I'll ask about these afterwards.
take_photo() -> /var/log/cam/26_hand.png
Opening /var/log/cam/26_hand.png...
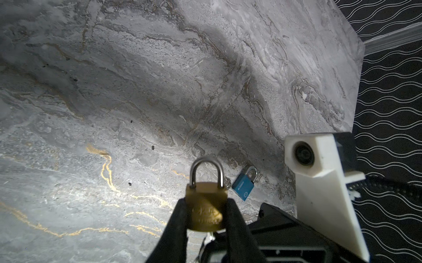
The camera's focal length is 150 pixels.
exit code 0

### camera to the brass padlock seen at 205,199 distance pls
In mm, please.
about 83 millimeters

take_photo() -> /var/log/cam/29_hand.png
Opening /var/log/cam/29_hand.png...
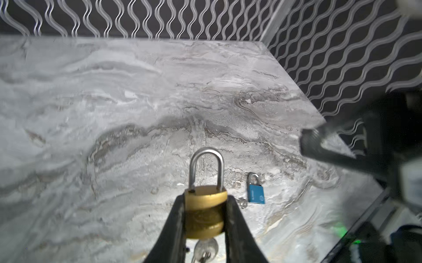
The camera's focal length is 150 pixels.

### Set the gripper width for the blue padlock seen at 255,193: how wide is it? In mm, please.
about 39 millimeters

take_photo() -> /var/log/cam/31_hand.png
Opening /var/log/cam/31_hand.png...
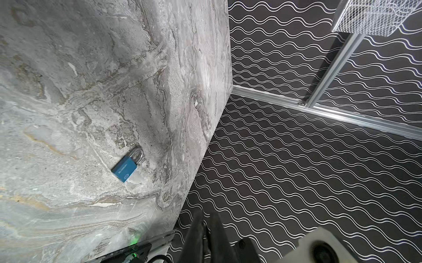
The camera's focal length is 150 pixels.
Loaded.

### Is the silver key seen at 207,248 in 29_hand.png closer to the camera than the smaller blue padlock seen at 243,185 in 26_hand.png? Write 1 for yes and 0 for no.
1

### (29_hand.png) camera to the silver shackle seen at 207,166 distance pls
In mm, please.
about 343 millimeters

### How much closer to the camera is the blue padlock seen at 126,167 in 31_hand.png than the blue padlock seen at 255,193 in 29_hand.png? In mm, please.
58 millimeters

